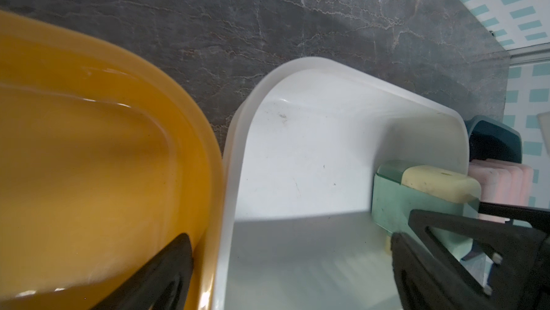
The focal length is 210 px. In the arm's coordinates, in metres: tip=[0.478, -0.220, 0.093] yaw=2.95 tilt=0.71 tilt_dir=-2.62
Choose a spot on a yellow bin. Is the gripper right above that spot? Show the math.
Yellow bin: at (107, 173)
Spot straight below the gripper: (237, 199)
Offset right in the image ~ -0.074 m
Offset up in the image ~ 0.027 m
Image right, in the arm's axes = (cos(yaw), sin(yaw)) = (cos(2.95), sin(2.95)) = (-0.982, 0.190)
Image up, in the arm's axes = (-sin(yaw), cos(yaw)) = (-0.190, -0.982)
Move = offset right * image right + offset up * image up = -0.074 * (-0.982, 0.190) + 0.027 * (-0.190, -0.982) = (0.068, -0.041) m
Target = tip + move = (0.478, -0.220) + (0.068, -0.041) = (0.546, -0.261) m
Length of the move = sqrt(0.068**2 + (-0.041)**2) = 0.079 m
Lined up (within 0.02 m)? 0.079 >= 0.02, so no
